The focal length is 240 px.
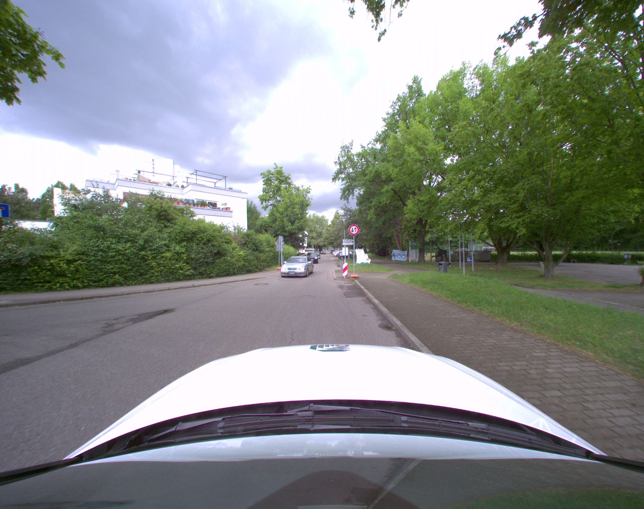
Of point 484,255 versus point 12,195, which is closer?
point 12,195

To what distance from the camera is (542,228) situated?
14.2 metres

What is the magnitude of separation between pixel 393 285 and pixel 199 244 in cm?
1062

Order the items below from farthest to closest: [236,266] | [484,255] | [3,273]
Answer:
[484,255], [236,266], [3,273]

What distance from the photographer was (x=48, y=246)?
29.5 ft

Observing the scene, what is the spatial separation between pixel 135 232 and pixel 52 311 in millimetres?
5279

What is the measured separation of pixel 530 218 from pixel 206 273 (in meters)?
18.3

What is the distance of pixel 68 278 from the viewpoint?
9.35m

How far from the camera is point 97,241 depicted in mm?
10000

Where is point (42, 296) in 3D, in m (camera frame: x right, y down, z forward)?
(-9.43, 1.44, 8.01)

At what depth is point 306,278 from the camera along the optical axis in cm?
1434

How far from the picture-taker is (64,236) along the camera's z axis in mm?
10924

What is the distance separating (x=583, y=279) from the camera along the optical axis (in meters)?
14.1

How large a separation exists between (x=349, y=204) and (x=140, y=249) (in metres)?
21.5

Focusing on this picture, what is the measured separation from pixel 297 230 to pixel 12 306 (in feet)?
96.1

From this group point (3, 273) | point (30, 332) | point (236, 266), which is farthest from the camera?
point (236, 266)

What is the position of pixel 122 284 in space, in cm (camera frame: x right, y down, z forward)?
(-888, 134, 1048)

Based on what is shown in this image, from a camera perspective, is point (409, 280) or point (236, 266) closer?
point (409, 280)

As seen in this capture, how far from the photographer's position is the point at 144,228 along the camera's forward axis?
11768mm

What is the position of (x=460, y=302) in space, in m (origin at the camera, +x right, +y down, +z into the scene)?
(3.40, 1.25, 6.11)

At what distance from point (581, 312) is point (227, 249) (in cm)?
1616

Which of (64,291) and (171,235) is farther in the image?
(171,235)

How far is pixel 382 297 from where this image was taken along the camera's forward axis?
7.55 metres
